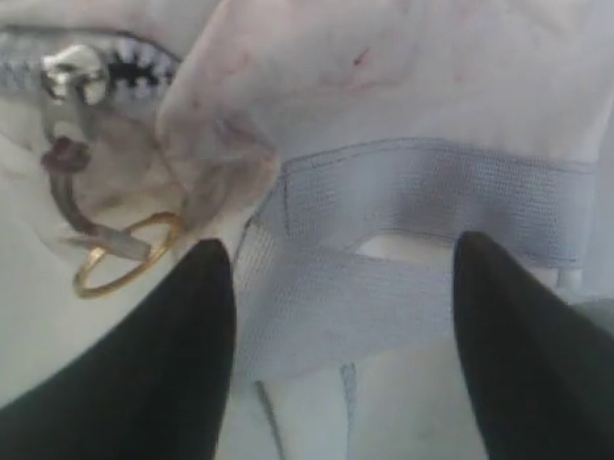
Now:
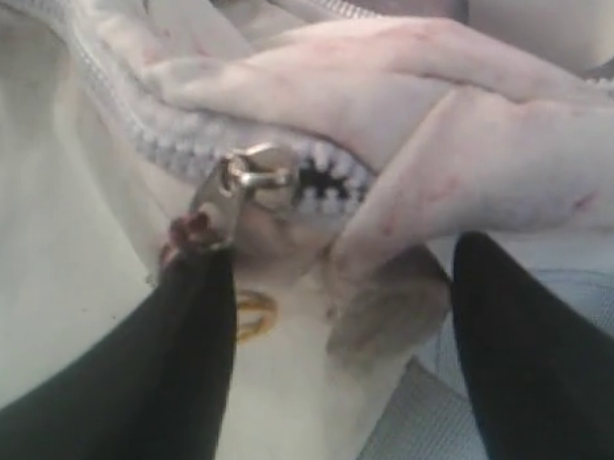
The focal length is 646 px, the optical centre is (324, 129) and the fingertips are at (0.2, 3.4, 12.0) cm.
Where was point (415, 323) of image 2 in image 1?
[250, 189]
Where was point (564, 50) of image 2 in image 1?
out of view
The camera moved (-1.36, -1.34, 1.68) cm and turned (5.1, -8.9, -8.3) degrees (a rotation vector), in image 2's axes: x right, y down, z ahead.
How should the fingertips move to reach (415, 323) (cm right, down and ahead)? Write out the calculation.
In image 1: (250, 189)
Lens distortion: small
Corrected for the turn = (250, 189) rotated by (-5.1, 8.9, 8.3) degrees = (338, 243)
Shift in y = 243 − 323 = -80 px
Pixels from centre = 243 − 129 = 114 px
Depth = (focal length × move down − pixels from centre × move ahead) / shift = (646 × (-1.34) − 114 × 1.68) / (-80) = (-865.64 − 191.52) / (-80) = -1057.16 / (-80) = 13.2 cm
Right of the camera = (x − centre x) × depth / focal length = (415 − 324) × 13.2 / 646 = 1.9 cm
Down from the camera = (y − centre y) × depth / focal length = (323 − 129) × 13.2 / 646 = 4.0 cm
Offset = (right, down, depth) − fingertips = (1.9, 4.0, 13.2) − (0.2, 3.4, 12.0) = (1.7, 0.6, 1.2) cm
Between the fingers? maybe
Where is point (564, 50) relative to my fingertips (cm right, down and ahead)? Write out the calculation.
In image 1: out of view, so can't triangulate
Depth by eye ≈ 21.9 cm
Right of the camera = (x − centre x) × depth / focal length = (564 − 324) × 21.9 / 646 = 8.1 cm
Down from the camera = (y − centre y) × depth / focal length = (50 − 129) × 21.9 / 646 = -2.7 cm
Offset = (right, down, depth) − fingertips = (8.1, -2.7, 21.9) − (0.2, 3.4, 12.0) = (7.9, -6.1, 9.9) cm
Between the fingers? no
